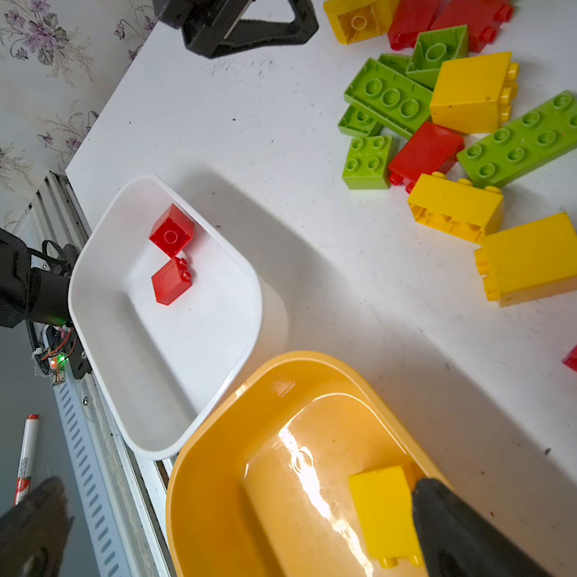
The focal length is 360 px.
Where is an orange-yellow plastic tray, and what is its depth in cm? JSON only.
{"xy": [263, 527], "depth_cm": 26.0}
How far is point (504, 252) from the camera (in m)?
0.19
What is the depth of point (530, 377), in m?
0.20
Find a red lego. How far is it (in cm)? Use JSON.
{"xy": [436, 143], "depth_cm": 24.4}
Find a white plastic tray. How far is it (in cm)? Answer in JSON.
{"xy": [169, 356], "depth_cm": 36.3}
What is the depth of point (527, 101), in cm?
23.2
